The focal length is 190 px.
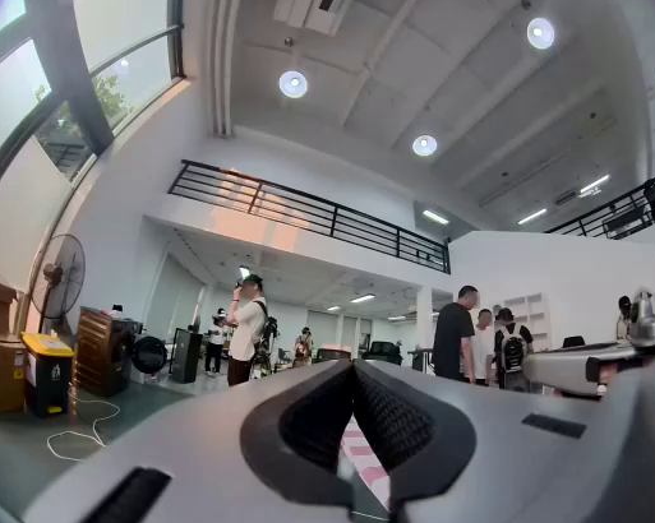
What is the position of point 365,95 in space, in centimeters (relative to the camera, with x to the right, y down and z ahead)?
(75.8, -371.1, 344.8)

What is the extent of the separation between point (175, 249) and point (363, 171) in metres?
4.533

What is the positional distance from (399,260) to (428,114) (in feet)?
11.682

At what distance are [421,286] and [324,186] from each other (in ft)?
9.360

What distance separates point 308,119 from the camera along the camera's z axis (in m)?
4.054

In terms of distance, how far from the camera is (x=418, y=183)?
454.3cm

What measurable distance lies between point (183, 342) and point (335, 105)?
19.741 feet

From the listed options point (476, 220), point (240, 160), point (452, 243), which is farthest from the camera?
point (476, 220)

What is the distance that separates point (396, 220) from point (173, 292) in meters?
5.607

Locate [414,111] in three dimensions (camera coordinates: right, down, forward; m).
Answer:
(1.898, -3.469, 3.492)

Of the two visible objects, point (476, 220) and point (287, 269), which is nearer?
point (287, 269)

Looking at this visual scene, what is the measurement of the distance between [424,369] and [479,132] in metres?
5.406

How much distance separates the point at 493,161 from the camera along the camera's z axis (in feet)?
12.389

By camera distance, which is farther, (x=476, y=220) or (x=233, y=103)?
(x=476, y=220)

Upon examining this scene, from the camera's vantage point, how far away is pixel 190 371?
3231mm

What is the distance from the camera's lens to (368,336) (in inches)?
257.20

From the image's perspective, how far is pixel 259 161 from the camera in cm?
360.0

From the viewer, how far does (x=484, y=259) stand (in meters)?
3.079

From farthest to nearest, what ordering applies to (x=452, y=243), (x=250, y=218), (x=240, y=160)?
(x=452, y=243) > (x=240, y=160) > (x=250, y=218)

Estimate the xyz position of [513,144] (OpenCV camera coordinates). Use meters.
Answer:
(4.604, -3.028, 3.125)

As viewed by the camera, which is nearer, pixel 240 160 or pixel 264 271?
pixel 240 160

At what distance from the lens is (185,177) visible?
3006mm

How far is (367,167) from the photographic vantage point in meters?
4.130
